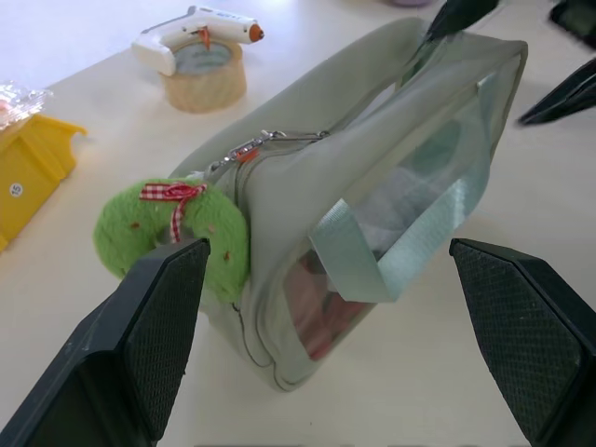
- Work out how far the surface at <148, 284> is from the camera's viewpoint. (in mm) Use a full sentence.
- The estimated depth of the surface at <148, 284> from the camera is 70 mm.
- What's the camera's distance to the surface at <279, 314>, in mm? Use a full sentence.
- The depth of the surface at <279, 314> is 177 mm.
- Is the surface at <184, 58> more distant from the camera than 300 mm? Reply YES or NO.
- YES
